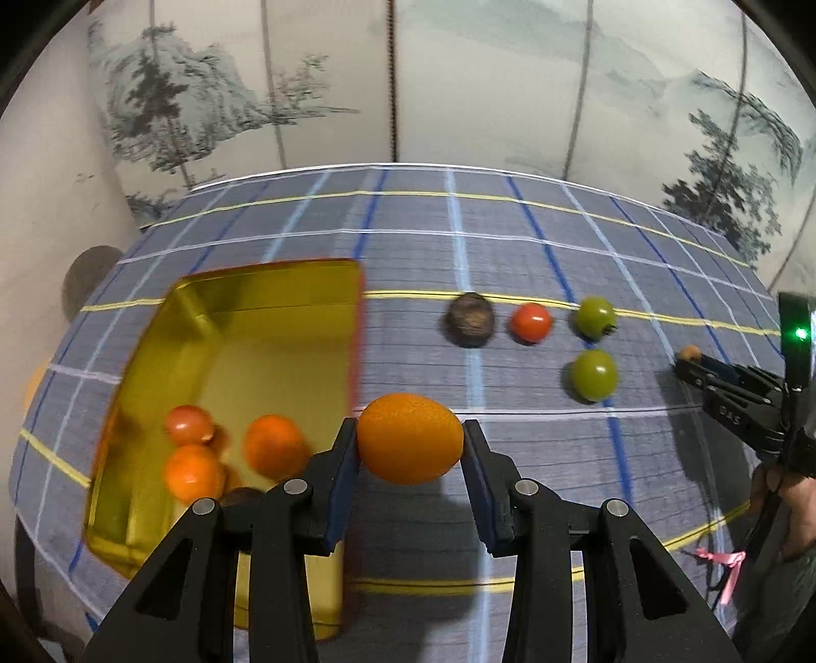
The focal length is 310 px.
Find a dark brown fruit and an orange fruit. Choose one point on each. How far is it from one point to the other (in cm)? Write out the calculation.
Dark brown fruit: pixel (469, 319), depth ≈ 22.0 cm
Orange fruit: pixel (410, 439), depth ≈ 10.0 cm
Difference in the image plane ≈ 6.6 cm
Depth difference = 22.0 − 10.0 = 12.0 cm
Distance = √(difference in the image plane² + depth difference²) = √(6.6² + 12.0²) = 13.7 cm
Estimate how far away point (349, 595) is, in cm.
12.7
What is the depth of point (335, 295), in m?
0.250
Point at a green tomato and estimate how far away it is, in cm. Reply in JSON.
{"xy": [594, 317], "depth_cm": 21.7}
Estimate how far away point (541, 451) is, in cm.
18.0
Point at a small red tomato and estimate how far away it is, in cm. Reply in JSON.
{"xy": [188, 425], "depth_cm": 16.0}
